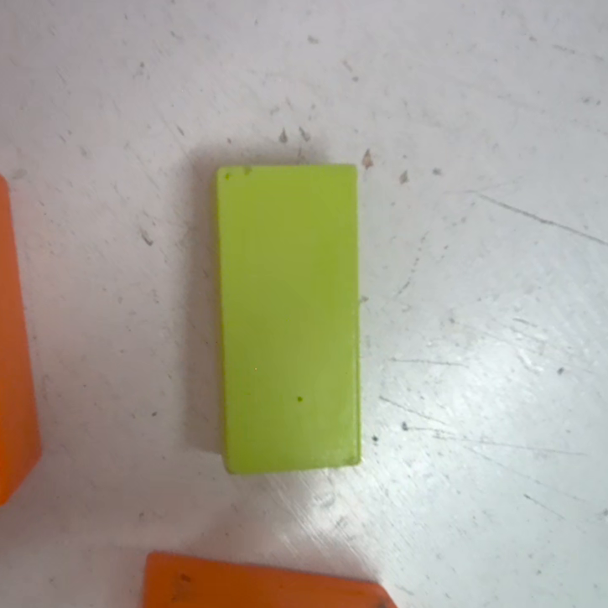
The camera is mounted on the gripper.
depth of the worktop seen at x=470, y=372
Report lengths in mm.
The worktop seen at x=470, y=372 sits about 139 millimetres away.
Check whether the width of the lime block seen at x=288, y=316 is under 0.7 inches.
No
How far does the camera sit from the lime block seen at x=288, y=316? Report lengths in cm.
About 11.7 centimetres from the camera.
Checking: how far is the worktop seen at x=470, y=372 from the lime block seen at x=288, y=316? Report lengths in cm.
I'd say 5.3 centimetres.
